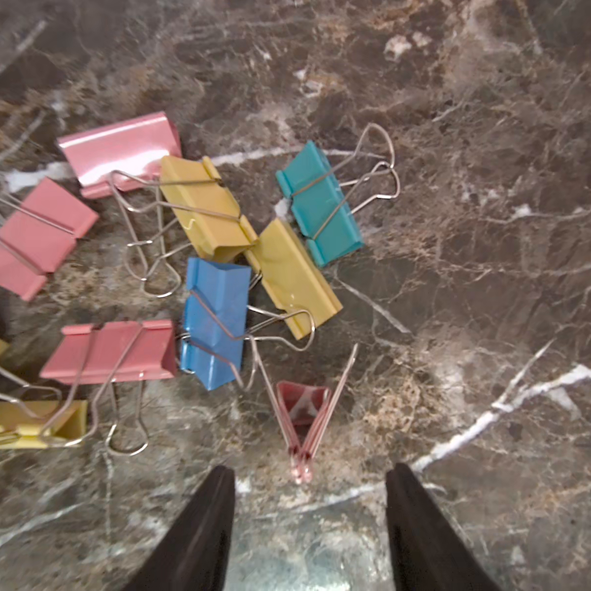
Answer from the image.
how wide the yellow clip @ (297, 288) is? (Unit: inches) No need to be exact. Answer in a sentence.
The width of the yellow clip @ (297, 288) is 1 inch.
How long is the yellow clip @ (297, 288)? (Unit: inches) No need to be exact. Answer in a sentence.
Lengthwise, the yellow clip @ (297, 288) comes in at around 2 inches.
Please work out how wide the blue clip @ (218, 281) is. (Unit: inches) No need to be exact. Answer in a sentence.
From the image, the width of the blue clip @ (218, 281) is estimated at 1 inch.
